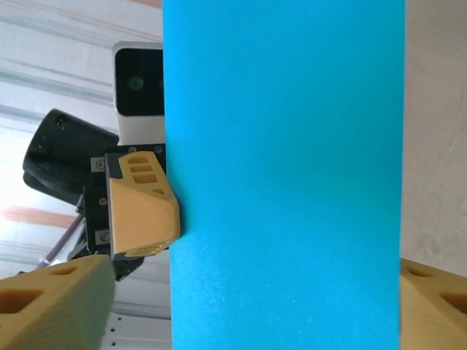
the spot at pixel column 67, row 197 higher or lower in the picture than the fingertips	Higher.
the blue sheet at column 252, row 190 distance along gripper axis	22 millimeters.
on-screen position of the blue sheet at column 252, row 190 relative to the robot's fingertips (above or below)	Above.
